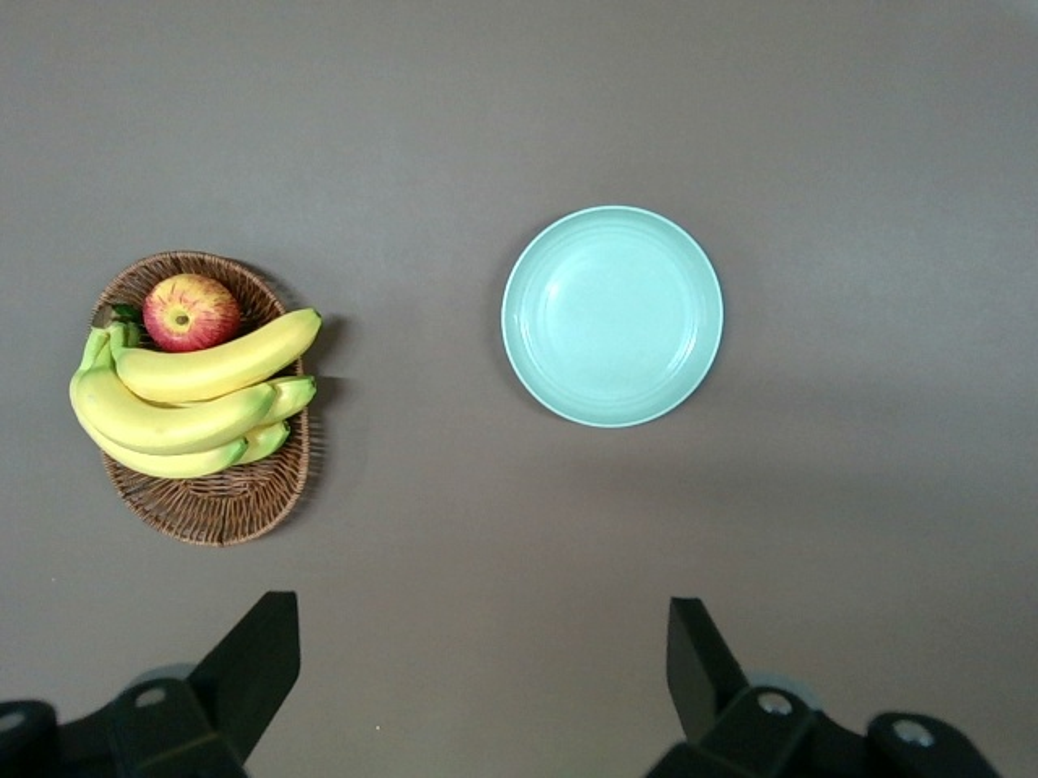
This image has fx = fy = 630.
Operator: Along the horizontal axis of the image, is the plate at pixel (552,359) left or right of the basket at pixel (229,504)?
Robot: Right.
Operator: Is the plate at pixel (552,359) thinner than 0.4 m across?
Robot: Yep.
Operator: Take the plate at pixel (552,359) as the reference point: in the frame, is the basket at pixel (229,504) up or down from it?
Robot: Down.
